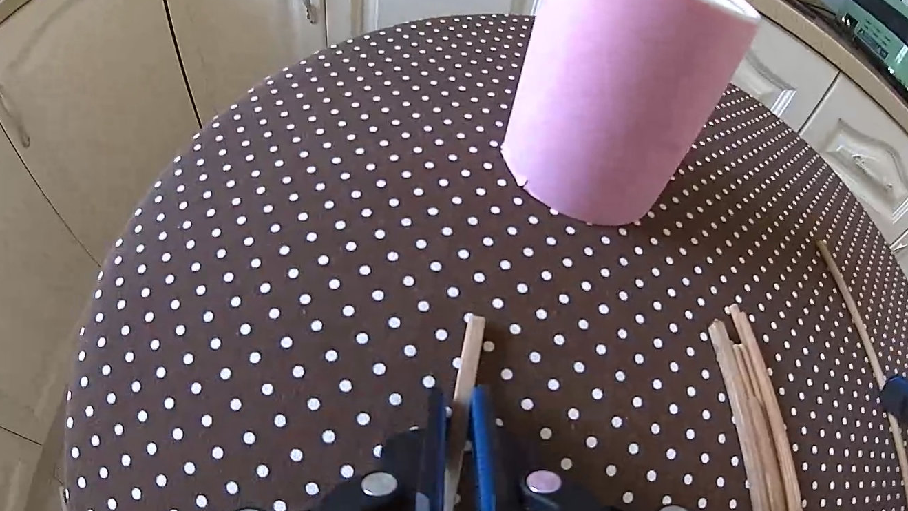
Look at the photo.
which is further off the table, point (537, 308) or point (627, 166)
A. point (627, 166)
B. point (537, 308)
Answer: A
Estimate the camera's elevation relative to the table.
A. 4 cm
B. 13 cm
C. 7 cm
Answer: B
